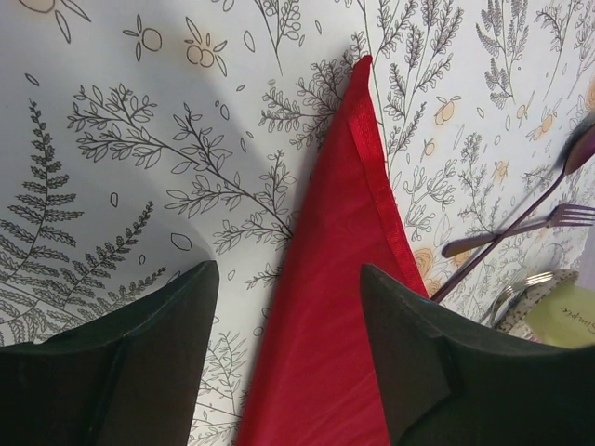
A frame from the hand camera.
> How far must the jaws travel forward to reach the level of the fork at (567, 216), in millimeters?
147 mm
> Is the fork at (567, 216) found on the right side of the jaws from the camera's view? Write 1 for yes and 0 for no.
1
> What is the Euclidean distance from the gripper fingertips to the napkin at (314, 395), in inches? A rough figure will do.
6 in
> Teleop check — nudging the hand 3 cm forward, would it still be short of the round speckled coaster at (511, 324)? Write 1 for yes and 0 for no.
1
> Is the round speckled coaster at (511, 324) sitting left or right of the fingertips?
Right
